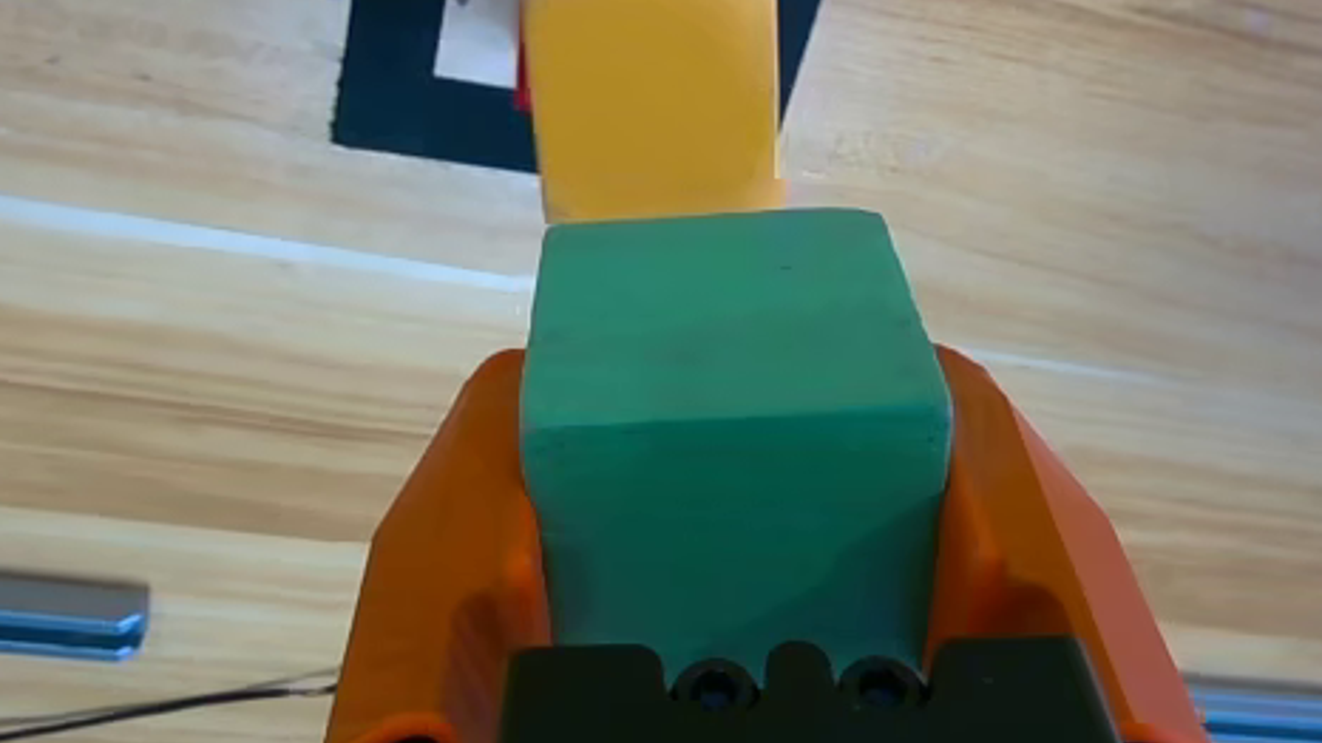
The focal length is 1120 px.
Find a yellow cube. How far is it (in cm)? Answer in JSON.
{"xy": [645, 24], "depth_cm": 16.8}
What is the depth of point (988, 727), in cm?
7.4
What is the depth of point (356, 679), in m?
0.092
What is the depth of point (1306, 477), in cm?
34.4
